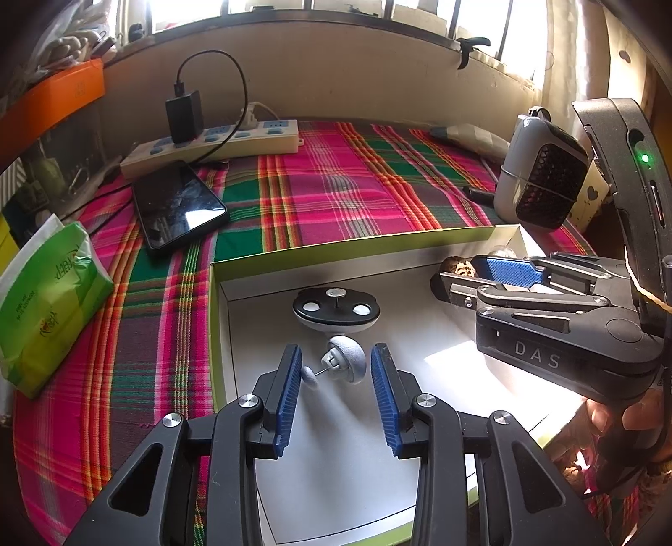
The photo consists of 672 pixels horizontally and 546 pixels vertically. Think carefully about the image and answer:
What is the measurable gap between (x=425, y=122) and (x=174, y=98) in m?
0.458

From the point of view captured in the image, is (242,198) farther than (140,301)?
Yes

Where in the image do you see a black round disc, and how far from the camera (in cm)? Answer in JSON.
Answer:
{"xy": [336, 311], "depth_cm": 13.2}

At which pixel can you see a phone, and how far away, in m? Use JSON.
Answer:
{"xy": [178, 206], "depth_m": 0.196}

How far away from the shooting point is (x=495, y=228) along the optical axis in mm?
175

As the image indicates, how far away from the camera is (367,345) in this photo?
143 mm

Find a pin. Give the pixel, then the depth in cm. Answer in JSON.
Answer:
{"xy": [342, 363], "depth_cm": 11.0}

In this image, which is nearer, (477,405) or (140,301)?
(477,405)

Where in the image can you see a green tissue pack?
[46, 302]

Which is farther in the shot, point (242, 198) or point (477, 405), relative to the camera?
point (242, 198)

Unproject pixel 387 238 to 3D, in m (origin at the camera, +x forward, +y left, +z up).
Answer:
(0.151, -0.030, 0.028)

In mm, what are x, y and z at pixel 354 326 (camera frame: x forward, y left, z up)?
(127, -9, -20)

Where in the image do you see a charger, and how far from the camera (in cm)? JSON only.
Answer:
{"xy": [184, 117], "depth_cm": 23.1}

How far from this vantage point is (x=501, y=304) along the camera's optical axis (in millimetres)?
102

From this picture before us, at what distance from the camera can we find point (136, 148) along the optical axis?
0.259 metres

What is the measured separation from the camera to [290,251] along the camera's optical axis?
0.137m

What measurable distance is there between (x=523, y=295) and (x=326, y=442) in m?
0.115

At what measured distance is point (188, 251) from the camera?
0.176 metres

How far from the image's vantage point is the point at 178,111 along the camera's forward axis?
0.222 m

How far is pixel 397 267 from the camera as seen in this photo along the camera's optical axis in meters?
0.175

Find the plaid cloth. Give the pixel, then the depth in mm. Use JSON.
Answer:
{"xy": [336, 189], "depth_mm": 239}

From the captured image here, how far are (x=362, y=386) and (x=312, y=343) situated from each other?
36mm

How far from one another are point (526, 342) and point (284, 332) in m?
0.121
